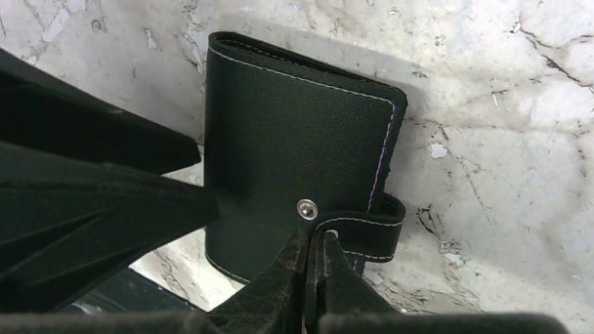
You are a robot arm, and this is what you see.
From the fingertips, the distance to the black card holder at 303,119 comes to 4.1 cm.
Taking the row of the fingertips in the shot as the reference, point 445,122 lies above it.
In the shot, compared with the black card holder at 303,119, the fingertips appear lower.
